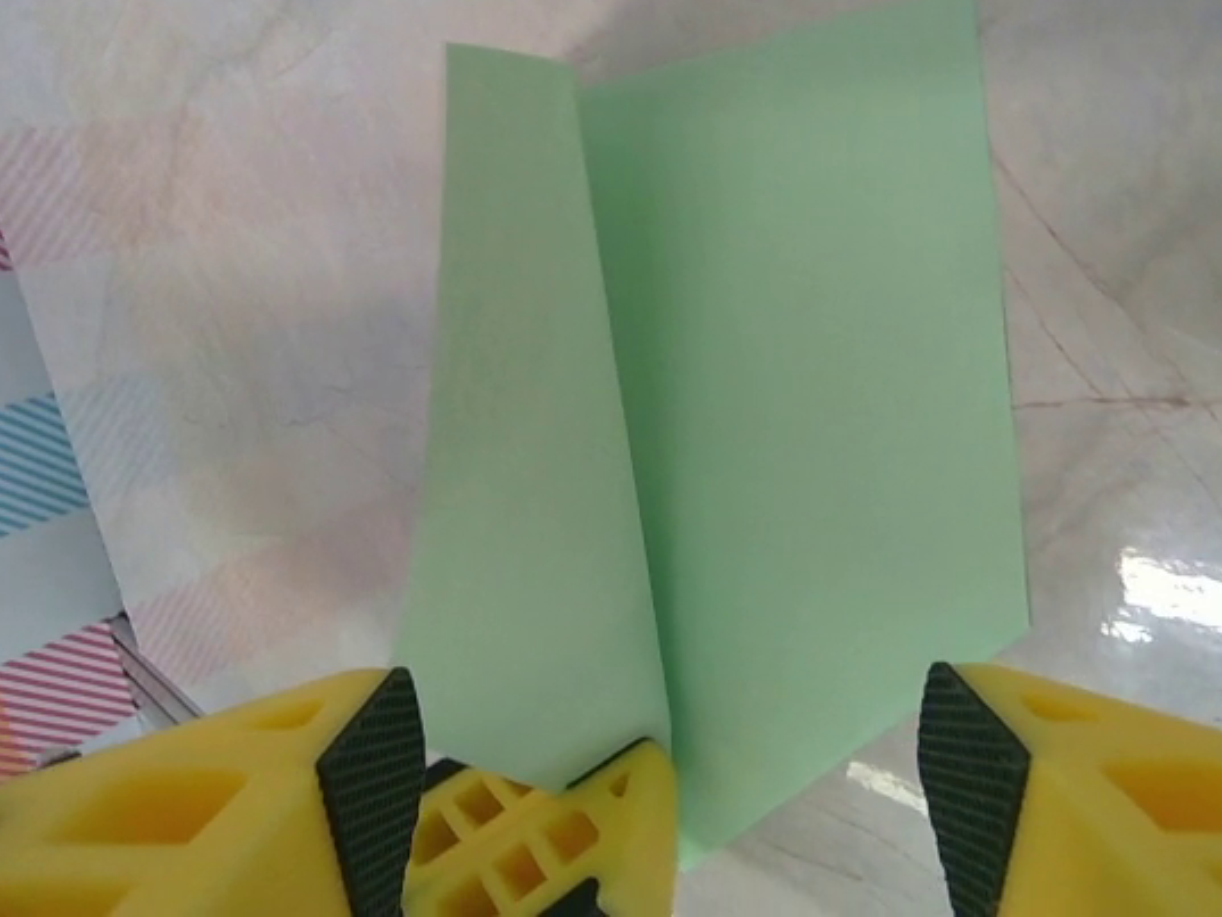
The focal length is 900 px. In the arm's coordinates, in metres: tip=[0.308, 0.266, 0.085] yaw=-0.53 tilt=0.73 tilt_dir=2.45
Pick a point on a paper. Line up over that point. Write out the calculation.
Paper: pixel (779, 394)
Where the gripper would land: (971, 466)
Error right in the image ≈ -0.038 m
Error up in the image ≈ 0.003 m
Image right, in the arm's axes = (cos(yaw), sin(yaw)) = (cos(-0.53), sin(-0.53)) = (0.863, -0.506)
Image up, in the arm's axes = (-sin(yaw), cos(yaw)) = (0.506, 0.863)
Move = error right · image right + error up · image up = -0.038 · (0.863, -0.506) + 0.003 · (0.506, 0.863) = (-0.031, 0.022) m
Goal = tip + move = (0.308, 0.266) + (-0.031, 0.022) = (0.277, 0.288) m
Length of the move = √((-0.031)² + 0.022²) = 0.038 m
Lined up to begin with (within 0.02 m)? 0.038 ≥ 0.02, so no
